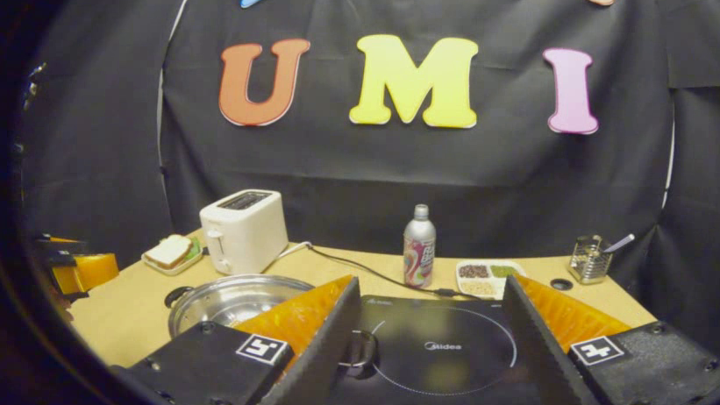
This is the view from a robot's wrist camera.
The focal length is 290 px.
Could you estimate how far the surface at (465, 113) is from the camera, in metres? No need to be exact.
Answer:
I'd say 0.70 m.
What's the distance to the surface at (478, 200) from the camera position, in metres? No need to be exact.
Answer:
The camera is 0.75 m from the surface at (478, 200).
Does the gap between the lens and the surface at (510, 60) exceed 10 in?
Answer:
Yes.
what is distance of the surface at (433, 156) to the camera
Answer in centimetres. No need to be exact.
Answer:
It's about 75 cm away.
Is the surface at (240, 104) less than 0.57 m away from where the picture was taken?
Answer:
No.
